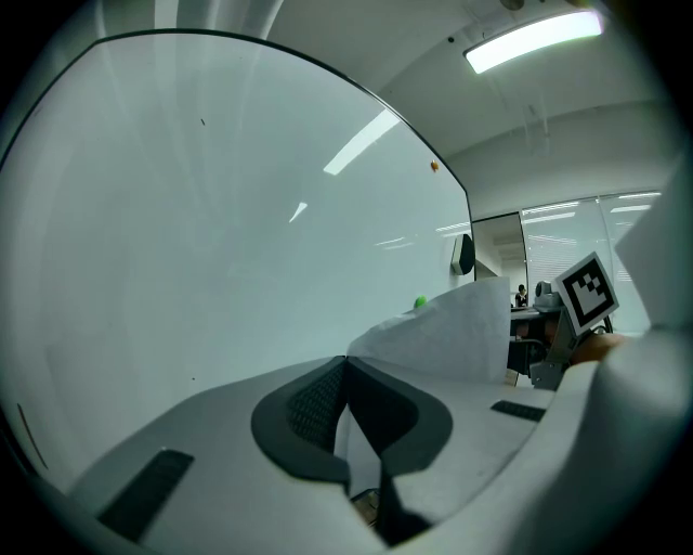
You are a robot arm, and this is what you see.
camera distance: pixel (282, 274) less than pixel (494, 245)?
Yep.

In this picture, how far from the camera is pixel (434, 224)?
Estimated at 337 millimetres.

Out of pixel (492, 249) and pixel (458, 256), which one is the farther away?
Pixel (492, 249) is the more distant one.

